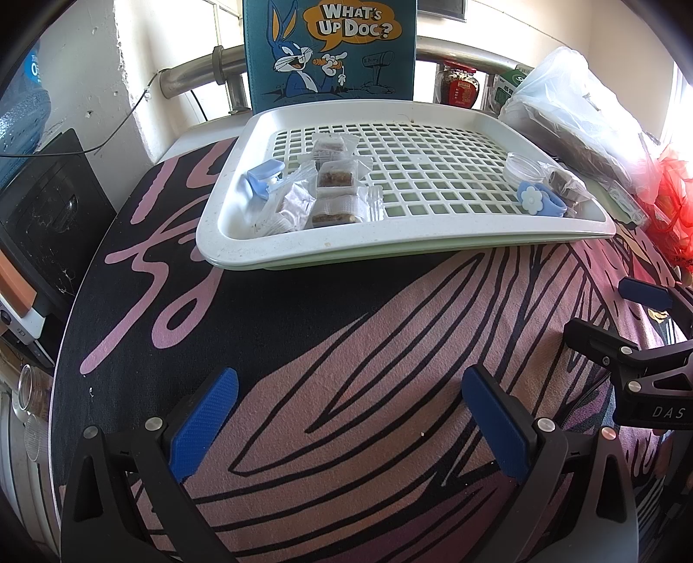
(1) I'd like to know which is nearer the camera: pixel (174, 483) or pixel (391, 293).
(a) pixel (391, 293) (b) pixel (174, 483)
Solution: (b)
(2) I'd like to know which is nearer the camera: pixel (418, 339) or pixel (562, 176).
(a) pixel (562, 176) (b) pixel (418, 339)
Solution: (b)
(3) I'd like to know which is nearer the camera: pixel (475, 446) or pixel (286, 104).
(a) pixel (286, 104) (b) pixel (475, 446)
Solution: (b)
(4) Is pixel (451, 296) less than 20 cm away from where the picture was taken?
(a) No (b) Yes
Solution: (b)
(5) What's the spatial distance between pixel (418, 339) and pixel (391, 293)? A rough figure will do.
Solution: 3 cm
